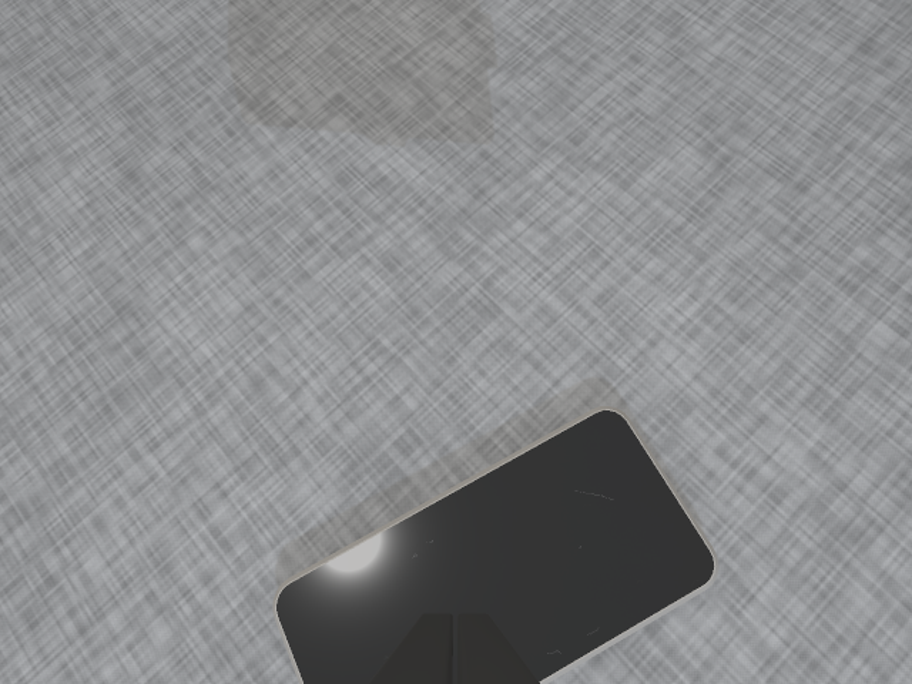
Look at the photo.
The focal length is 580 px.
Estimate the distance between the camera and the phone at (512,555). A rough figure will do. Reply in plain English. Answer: Roughly 20 centimeters from the viewpoint.
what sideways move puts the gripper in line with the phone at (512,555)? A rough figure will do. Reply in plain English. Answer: 2 centimeters right or so.
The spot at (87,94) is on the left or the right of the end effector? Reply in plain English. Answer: Confirmed: left.
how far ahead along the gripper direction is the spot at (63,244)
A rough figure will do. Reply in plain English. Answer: 18 centimeters along the approach axis.
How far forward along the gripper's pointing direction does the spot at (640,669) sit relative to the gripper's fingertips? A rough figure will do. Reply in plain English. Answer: Approx. 6 centimeters.
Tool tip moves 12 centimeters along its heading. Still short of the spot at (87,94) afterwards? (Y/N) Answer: Y
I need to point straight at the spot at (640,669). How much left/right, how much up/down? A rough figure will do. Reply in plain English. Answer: Shift 6 centimeters right and 8 centimeters down.
